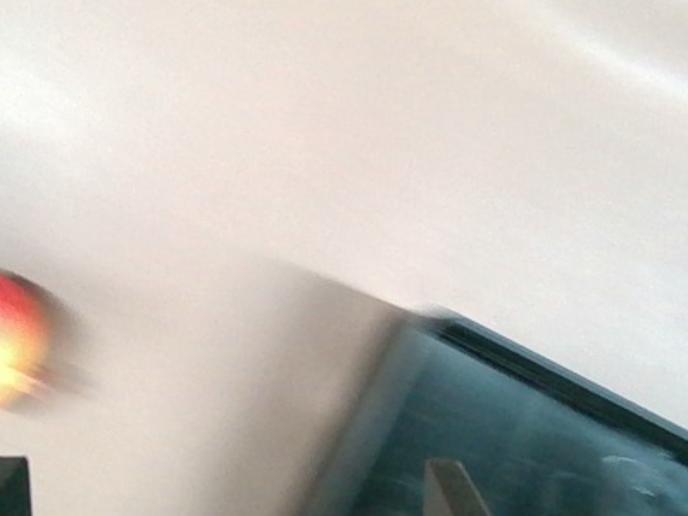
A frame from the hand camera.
### Find the depth of the point at (28,313). I need it in cm.
34 centimeters

### Let me know the depth of the point at (230,6). I need it in cm.
38 centimeters

### For this image, determine the depth of the point at (66,444). I need it in cm.
38 centimeters

### Taking 20 centimeters as the threshold, is the point at (378,368) beyond it from the camera?
yes

### Depth to the point at (59,490), please. I need it in cm.
38 centimeters

### I'd like to know the distance between the point at (619,271) and the point at (28,313). I need it in cm.
34 centimeters

